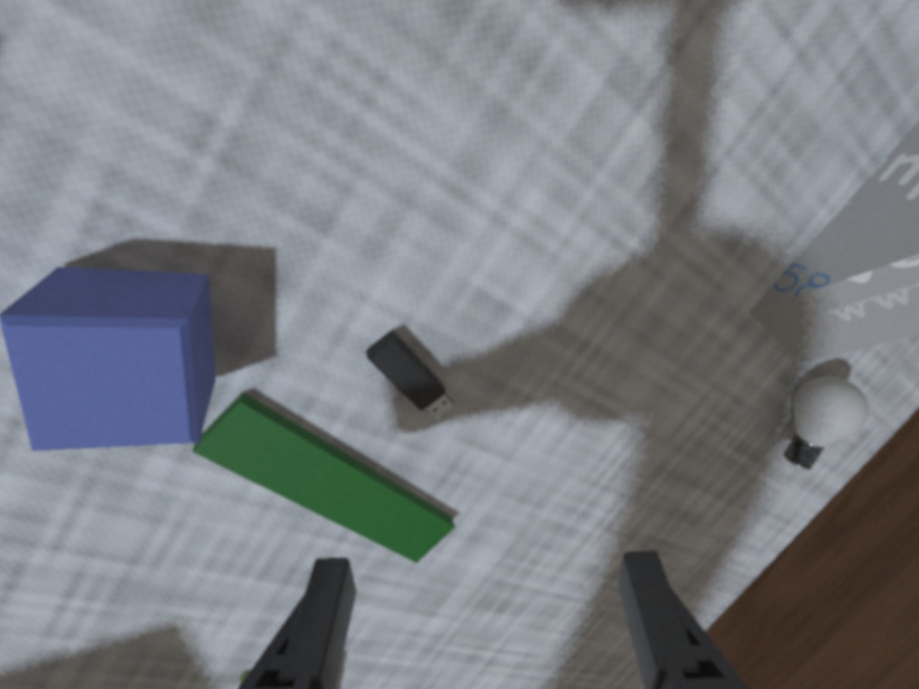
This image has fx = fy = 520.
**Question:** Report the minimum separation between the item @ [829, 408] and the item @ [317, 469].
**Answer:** 14.1 centimetres

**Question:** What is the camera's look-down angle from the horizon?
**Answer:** 59 degrees

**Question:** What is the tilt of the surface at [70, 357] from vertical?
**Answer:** 90 degrees

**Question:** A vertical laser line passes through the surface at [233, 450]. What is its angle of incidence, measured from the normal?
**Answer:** 0 degrees

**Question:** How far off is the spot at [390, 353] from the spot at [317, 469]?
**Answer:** 4.4 centimetres

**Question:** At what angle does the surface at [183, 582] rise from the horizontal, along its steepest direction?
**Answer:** 0 degrees

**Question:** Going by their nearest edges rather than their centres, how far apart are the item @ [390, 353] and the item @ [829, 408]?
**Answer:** 14.3 centimetres

